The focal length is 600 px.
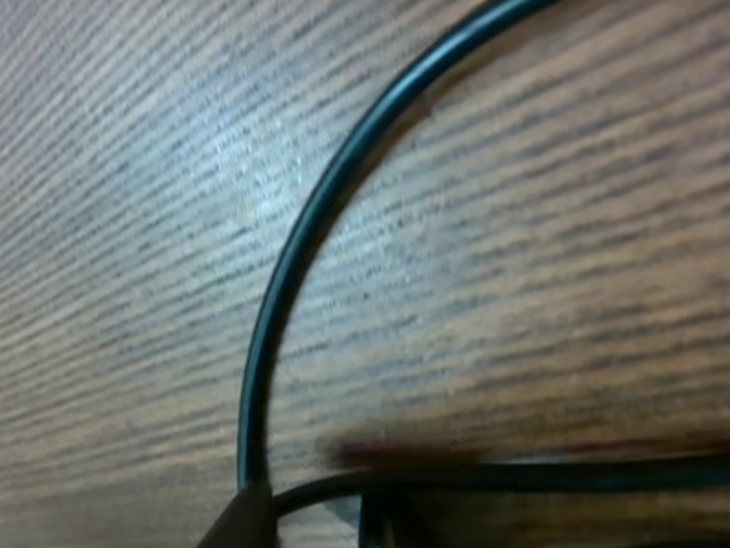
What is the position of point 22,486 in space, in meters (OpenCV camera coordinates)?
(-0.091, 0.057, 0.151)

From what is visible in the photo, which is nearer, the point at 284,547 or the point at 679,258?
the point at 679,258

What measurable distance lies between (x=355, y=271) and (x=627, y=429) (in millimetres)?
41

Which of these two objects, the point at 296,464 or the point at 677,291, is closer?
the point at 677,291

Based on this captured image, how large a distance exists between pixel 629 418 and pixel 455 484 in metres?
0.026

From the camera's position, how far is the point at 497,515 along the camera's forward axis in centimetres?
8.7

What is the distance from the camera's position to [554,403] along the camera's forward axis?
3.12 inches

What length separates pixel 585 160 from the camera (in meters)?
0.070

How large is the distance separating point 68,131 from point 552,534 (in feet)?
0.346

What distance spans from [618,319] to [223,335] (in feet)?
0.207

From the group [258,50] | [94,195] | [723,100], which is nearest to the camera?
[723,100]

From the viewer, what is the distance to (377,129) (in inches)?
3.11

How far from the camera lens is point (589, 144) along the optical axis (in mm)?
69

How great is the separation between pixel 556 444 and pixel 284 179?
2.10 inches

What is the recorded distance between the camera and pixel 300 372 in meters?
0.097

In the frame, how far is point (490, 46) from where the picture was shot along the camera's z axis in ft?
0.235

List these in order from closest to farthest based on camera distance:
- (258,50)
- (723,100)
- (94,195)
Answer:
(723,100), (258,50), (94,195)

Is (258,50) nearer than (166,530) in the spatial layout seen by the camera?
Yes

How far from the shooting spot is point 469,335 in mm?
82

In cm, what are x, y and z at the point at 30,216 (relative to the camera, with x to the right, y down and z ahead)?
(-7.0, -1.2, 12.0)

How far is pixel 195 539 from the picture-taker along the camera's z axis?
0.122m

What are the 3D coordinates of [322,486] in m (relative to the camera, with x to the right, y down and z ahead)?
(-0.007, 0.036, 0.100)
